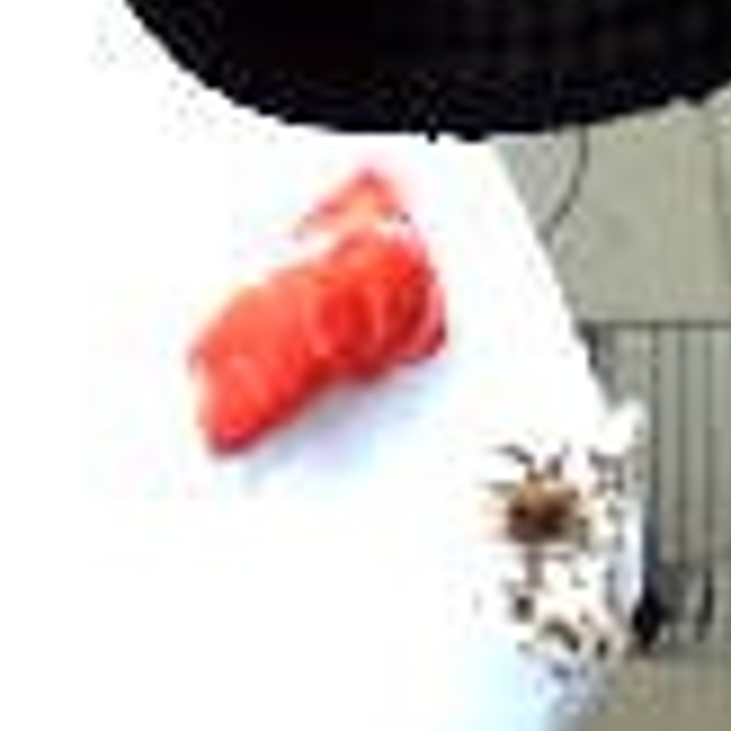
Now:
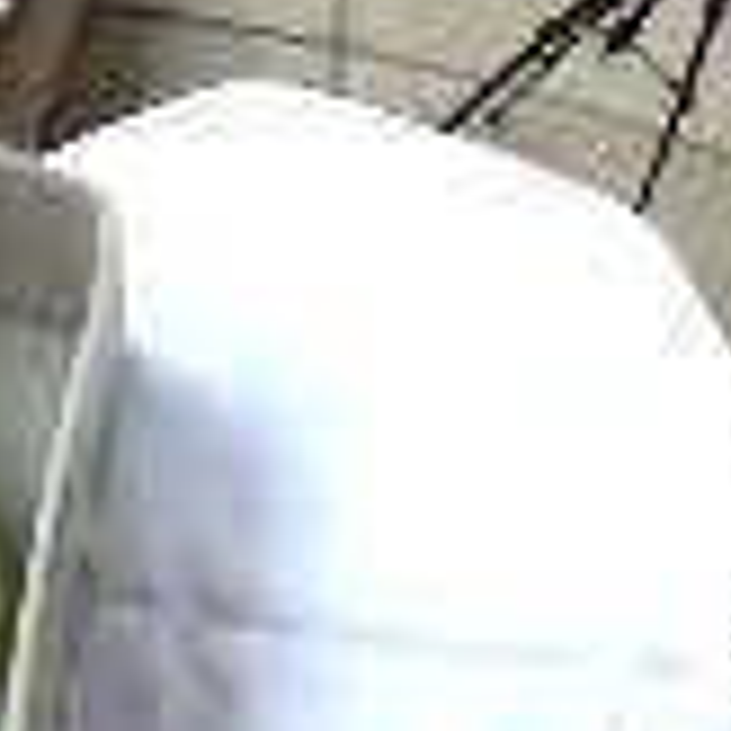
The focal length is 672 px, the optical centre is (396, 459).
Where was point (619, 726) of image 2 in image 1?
[285, 615]
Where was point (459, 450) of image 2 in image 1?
[55, 245]
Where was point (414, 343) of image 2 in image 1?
[7, 107]
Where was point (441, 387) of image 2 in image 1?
[37, 163]
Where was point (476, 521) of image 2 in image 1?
[74, 340]
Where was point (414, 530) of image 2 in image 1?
out of view
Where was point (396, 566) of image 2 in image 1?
out of view
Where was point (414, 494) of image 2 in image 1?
out of view
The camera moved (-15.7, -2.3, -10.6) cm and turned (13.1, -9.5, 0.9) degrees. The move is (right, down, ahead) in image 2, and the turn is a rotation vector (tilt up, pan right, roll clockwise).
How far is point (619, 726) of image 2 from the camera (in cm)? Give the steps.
In image 1: (285, 615)
Lens distortion: too large to triangulate
Estimated depth ≈ 44.0 cm
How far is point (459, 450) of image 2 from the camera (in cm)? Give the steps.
In image 1: (55, 245)
Lens distortion: too large to triangulate
Estimated depth ≈ 44.6 cm
